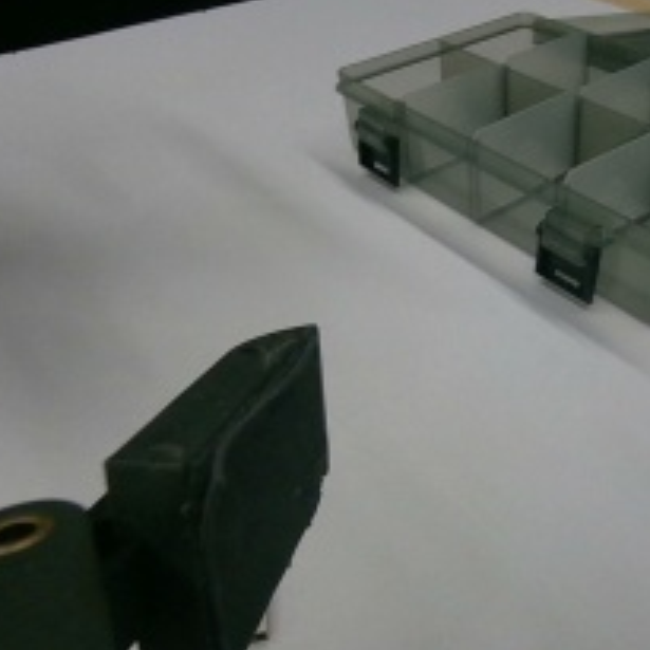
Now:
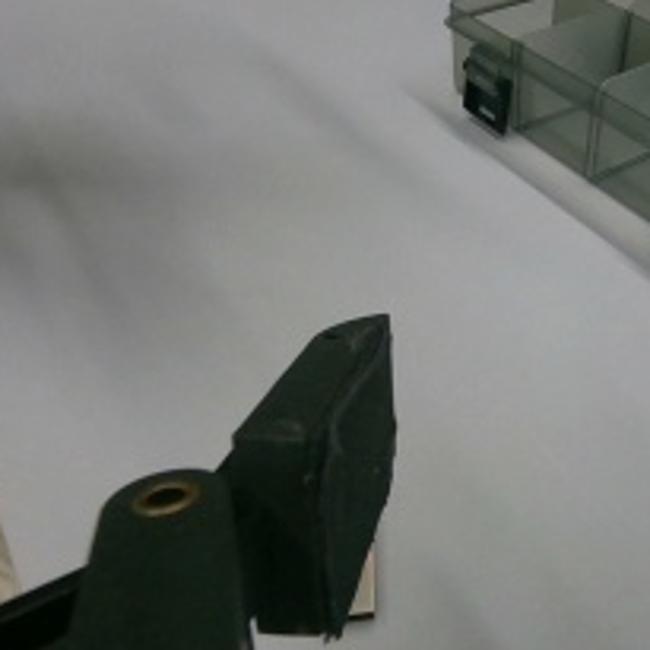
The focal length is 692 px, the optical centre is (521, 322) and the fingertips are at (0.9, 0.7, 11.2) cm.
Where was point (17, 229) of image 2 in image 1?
out of view
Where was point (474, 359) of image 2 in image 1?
[368, 394]
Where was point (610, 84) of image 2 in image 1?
[481, 134]
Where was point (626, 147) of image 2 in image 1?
[504, 190]
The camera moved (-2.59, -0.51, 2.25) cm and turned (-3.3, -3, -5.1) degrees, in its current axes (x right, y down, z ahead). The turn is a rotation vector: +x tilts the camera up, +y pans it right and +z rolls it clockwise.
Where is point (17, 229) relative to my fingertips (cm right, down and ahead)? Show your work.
In image 1: out of view, so can't triangulate
Estimated depth ≈ 24.6 cm
Right of the camera ≈ -18.1 cm
Down from the camera ≈ -3.3 cm
Offset = (right, down, depth) − fingertips = (-18.1, -3.3, 24.6) − (0.9, 0.7, 11.2) = (-19.0, -4.0, 13.4) cm
Between the fingers? no
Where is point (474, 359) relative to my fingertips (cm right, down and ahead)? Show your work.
In image 1: (368, 394)
Lens distortion: small
Corrected for the turn = (368, 394) rotated by (3.3, 3, 5.1) degrees = (402, 341)
Parallax in x = 402 − 474 = -72 px
Pixels from centre = 402 − 521 = -119 px
Depth = (focal length × move right − pixels from centre × move ahead) ÷ parallax = (692 × (-2.59) − (-119) × 2.25) ÷ (-72) = (-1792.28 − (-267.75)) ÷ (-72) = -1524.53 ÷ (-72) = 21.2 cm
Right of the camera = (x − centre x) × depth ÷ focal length = (474 − 521) × 21.2 ÷ 692 = -1.4 cm
Down from the camera = (y − centre y) × depth ÷ focal length = (359 − 322) × 21.2 ÷ 692 = 1.1 cm
Offset = (right, down, depth) − fingertips = (-1.4, 1.1, 21.2) − (0.9, 0.7, 11.2) = (-2.3, 0.4, 10.0) cm
Between the fingers? no
